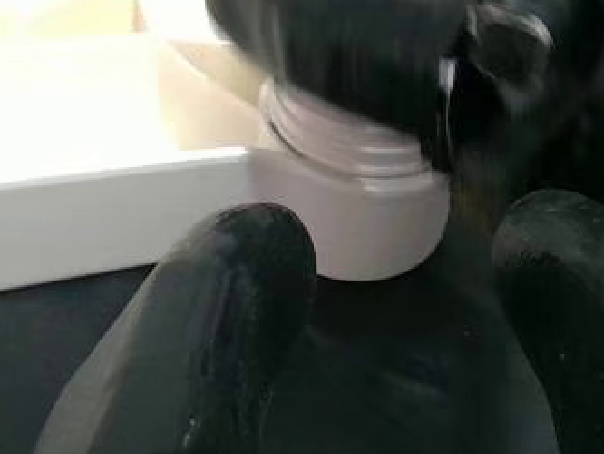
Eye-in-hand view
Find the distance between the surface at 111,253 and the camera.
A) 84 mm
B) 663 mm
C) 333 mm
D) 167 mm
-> D
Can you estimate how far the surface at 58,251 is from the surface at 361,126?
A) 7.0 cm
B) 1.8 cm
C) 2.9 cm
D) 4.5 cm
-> A
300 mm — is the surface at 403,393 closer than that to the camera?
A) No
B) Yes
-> B
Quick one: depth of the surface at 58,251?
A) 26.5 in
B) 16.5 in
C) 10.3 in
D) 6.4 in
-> D
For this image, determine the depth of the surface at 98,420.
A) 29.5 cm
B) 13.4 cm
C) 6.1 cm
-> C
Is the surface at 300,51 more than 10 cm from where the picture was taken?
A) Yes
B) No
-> A
